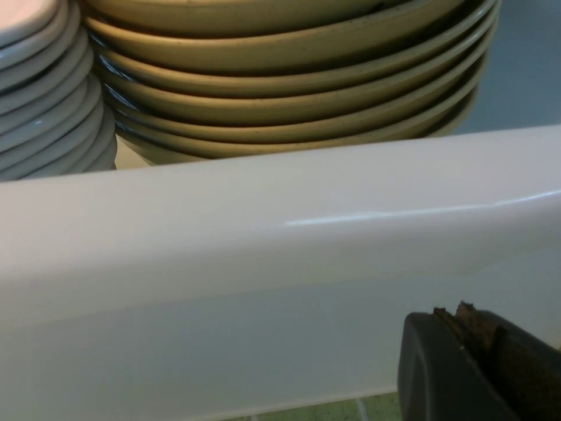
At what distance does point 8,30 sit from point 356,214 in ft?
0.432

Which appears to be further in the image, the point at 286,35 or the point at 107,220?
the point at 286,35

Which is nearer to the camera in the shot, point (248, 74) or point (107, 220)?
point (107, 220)

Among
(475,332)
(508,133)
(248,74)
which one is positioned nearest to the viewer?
(475,332)

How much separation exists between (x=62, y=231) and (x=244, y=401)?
0.423 ft

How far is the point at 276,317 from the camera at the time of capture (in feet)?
0.553

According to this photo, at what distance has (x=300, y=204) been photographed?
121mm

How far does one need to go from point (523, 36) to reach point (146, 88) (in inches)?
7.22

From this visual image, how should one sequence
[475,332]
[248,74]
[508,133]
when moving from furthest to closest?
[248,74]
[508,133]
[475,332]

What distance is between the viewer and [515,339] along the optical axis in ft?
0.328

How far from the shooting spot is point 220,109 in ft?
0.691

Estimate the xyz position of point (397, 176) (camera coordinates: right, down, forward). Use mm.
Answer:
(28, -8, 129)

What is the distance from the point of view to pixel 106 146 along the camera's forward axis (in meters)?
0.232

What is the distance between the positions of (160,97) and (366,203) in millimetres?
122

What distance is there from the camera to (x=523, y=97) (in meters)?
0.269

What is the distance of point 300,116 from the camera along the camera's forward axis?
8.39 inches

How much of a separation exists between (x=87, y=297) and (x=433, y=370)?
7.4 cm

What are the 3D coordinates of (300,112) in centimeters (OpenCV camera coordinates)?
(0.8, -3.9, 21.1)

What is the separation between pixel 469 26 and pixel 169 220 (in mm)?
159

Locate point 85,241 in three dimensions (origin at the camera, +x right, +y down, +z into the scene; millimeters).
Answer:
(-41, 6, 109)

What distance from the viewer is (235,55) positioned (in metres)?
0.195

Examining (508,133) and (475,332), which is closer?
(475,332)

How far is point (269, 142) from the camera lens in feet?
0.731
